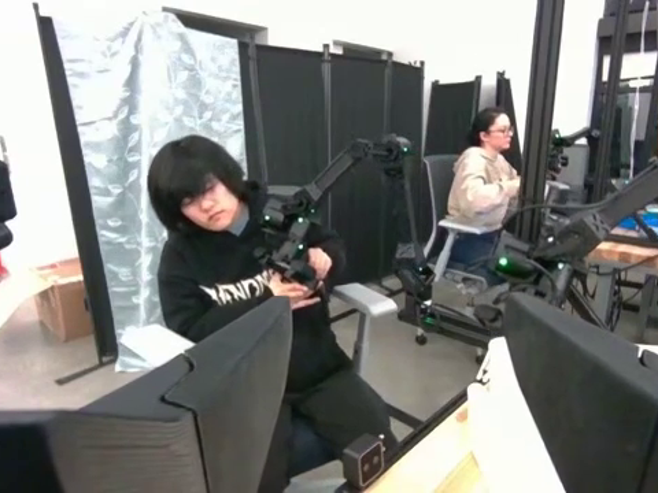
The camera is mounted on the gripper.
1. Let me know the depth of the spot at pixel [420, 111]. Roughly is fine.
3.3 m
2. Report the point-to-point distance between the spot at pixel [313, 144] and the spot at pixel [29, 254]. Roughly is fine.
2.1 m
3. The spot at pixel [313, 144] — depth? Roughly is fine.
2.7 m
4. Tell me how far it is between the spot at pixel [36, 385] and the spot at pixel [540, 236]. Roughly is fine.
2.4 m
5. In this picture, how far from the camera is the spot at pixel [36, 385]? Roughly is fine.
2.2 m
